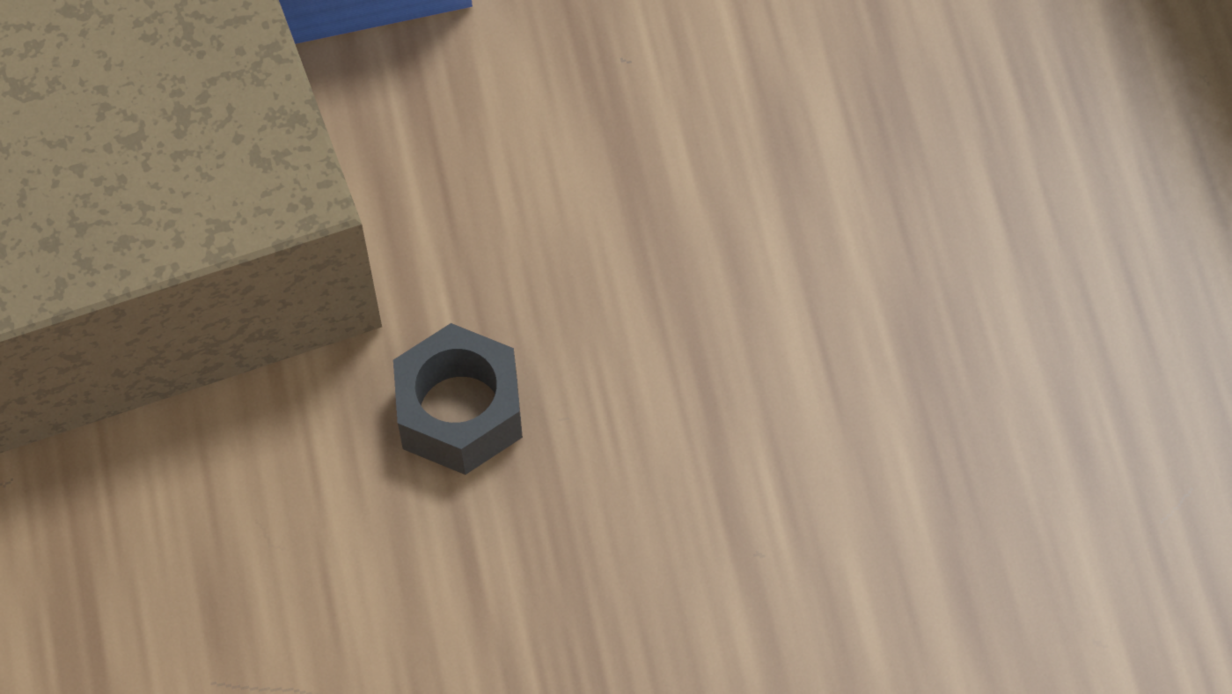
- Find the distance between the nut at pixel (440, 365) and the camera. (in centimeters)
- approximately 49.6 cm
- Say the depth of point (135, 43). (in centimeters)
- approximately 48.8 cm
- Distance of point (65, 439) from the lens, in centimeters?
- approximately 49.8 cm
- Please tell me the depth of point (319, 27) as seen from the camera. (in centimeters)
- approximately 52.7 cm
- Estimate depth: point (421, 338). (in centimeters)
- approximately 50.5 cm
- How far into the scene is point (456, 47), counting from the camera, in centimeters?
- approximately 52.9 cm
